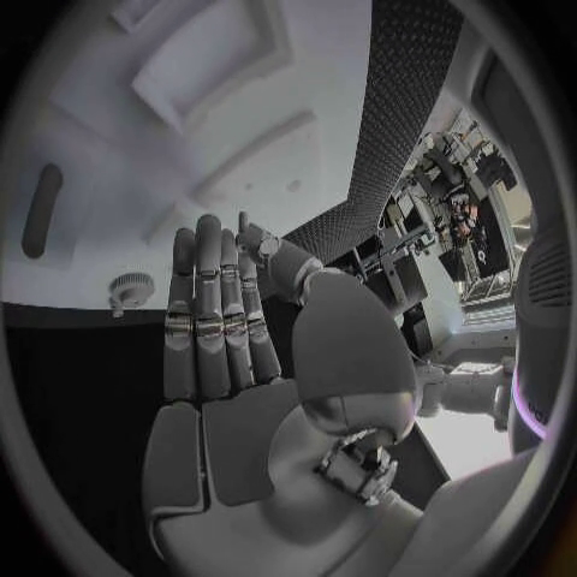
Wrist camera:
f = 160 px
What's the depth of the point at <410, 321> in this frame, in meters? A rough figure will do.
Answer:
Close to 2.67 m.
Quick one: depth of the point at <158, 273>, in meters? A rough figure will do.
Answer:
Around 0.17 m.
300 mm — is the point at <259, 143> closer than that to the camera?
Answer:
Yes
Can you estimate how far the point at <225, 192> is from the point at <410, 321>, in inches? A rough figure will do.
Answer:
Best guess: 146 in.
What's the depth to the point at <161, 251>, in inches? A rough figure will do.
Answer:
6 in or so.
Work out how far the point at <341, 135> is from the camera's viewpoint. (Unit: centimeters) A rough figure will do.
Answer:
The depth is 12 cm.
